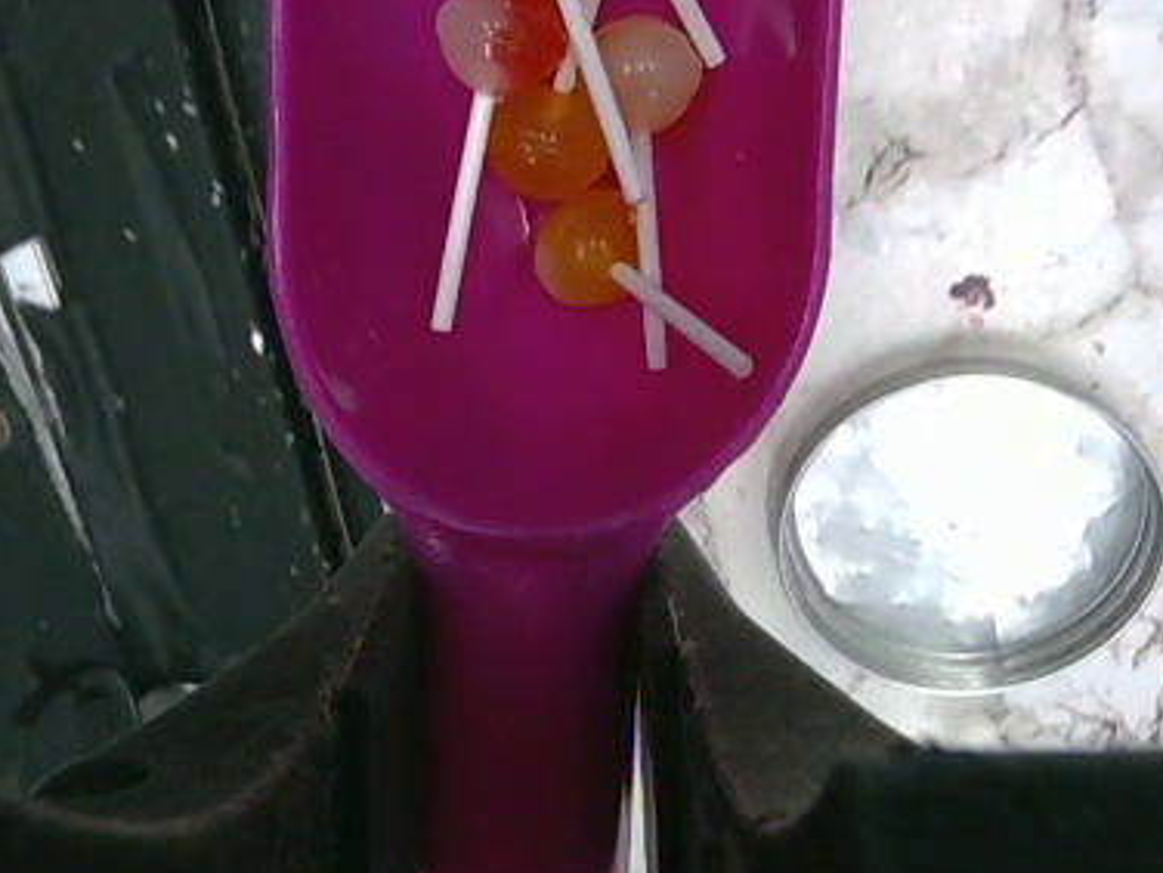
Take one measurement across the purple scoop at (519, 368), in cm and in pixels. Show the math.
Physical span ≈ 5.2 cm
Edges: (298, 368), (793, 368)
Span in the image = 793 - 298 = 495 px
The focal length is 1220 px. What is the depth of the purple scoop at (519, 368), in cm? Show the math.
Depth = focal length × physical span / span in the image = 1220 × 5.2 / 495 = 12.8 cm
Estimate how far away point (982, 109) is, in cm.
24.0
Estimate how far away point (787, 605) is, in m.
0.299
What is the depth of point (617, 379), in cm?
13.6
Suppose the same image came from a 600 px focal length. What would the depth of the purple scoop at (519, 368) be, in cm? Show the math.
Depth = focal length × physical span / span in the image = 600 × 5.2 / 495 = 6.3 cm
